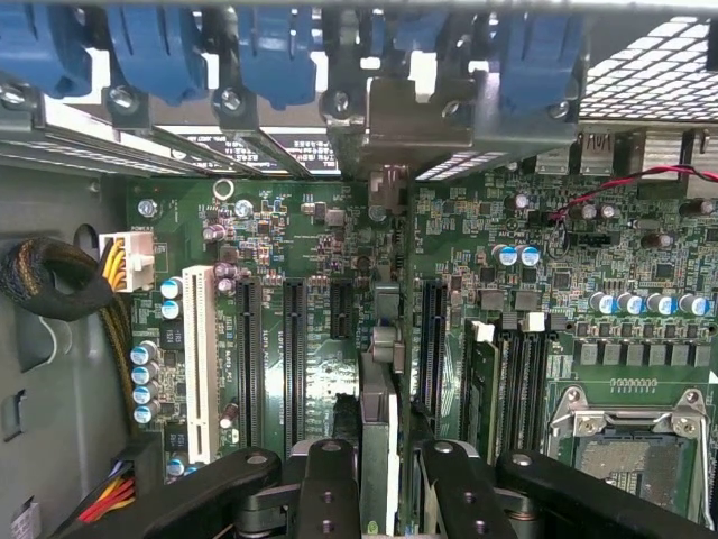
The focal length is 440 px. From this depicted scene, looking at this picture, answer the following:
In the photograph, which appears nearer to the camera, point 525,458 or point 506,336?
point 525,458

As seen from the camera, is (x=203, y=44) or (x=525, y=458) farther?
(x=525, y=458)

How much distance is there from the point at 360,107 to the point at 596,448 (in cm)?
20.0

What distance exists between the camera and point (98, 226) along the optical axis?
18.3cm

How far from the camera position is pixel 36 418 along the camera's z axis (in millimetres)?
151

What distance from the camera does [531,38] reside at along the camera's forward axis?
65 millimetres

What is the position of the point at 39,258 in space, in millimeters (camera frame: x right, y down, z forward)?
(-101, -5, 138)

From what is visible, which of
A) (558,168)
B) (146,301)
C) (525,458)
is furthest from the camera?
(146,301)

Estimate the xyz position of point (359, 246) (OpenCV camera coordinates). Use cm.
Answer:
(0.1, -1.2, 19.5)

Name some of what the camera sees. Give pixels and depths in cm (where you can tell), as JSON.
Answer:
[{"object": "gpu", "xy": [378, 434]}, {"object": "CPU socket", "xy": [629, 450], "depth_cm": 20.5}, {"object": "green motherboard", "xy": [337, 235], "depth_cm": 19.4}, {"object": "blue latches", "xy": [157, 51], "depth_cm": 6.8}, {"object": "memory stick", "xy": [482, 381], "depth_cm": 18.2}]

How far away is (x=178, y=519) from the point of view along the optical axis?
78 mm

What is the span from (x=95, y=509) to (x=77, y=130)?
14.4 cm

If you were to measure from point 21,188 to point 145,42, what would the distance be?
10.7 cm

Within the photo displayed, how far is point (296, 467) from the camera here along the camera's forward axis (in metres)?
0.101

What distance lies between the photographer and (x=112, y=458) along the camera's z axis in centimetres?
19.0

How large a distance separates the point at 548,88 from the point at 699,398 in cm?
20.2

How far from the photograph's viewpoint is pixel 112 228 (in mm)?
192

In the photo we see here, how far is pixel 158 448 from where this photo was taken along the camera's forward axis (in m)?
0.199
